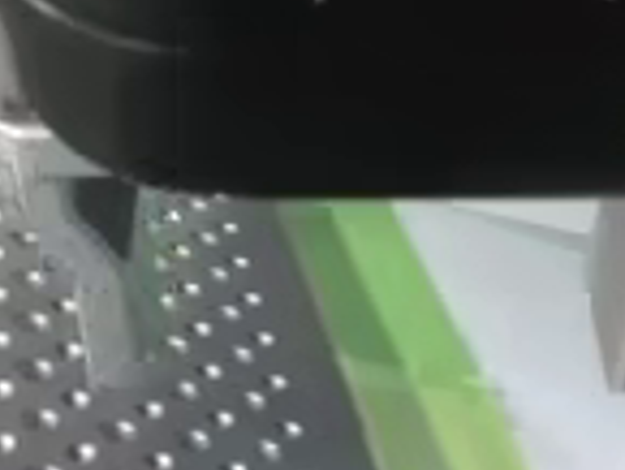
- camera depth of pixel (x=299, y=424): 360mm
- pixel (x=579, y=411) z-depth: 419mm
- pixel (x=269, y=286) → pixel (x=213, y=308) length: 27mm
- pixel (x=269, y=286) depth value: 414mm
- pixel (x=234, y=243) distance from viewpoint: 429mm
